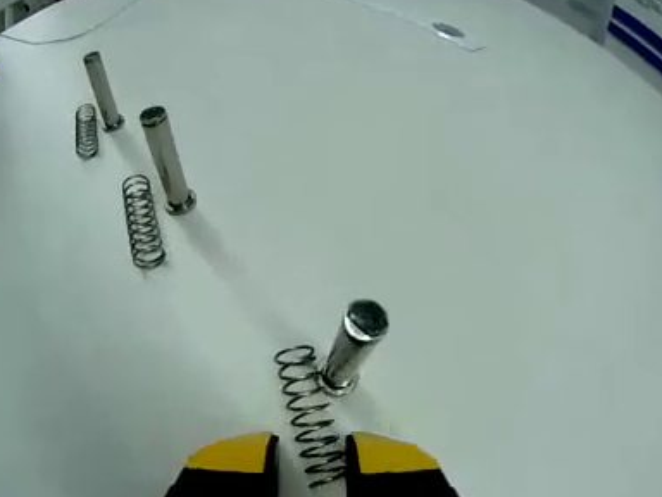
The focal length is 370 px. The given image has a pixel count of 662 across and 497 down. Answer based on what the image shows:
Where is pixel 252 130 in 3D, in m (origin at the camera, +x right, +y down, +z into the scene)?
(-0.048, -0.074, 0.213)

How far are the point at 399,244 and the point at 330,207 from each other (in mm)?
39

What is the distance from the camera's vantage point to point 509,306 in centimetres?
16.2

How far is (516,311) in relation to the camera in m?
0.160

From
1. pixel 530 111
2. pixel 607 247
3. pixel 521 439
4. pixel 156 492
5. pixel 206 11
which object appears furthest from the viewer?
pixel 206 11

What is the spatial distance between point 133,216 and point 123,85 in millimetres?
154

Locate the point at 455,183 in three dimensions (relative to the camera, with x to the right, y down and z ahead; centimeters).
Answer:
(7.4, -3.9, 20.5)

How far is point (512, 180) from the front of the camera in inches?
8.49

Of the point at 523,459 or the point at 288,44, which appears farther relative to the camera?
the point at 288,44

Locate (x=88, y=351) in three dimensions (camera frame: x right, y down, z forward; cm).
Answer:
(-10.4, 4.3, 12.7)

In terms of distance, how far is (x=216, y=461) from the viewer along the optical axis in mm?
83

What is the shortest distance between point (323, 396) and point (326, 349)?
0.019m

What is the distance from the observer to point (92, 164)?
0.188 m

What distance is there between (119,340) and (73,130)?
17.8cm

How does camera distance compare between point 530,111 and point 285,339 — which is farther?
point 530,111

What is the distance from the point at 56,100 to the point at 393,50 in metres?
0.312

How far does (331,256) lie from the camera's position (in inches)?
6.57

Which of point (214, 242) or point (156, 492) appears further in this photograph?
point (214, 242)

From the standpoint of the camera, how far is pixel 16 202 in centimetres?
16.6

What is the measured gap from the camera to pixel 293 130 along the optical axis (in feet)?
0.710

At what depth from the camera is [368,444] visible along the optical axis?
97 mm

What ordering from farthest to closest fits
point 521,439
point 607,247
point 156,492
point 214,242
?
point 607,247 → point 214,242 → point 521,439 → point 156,492

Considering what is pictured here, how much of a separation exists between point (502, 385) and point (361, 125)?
0.174 metres
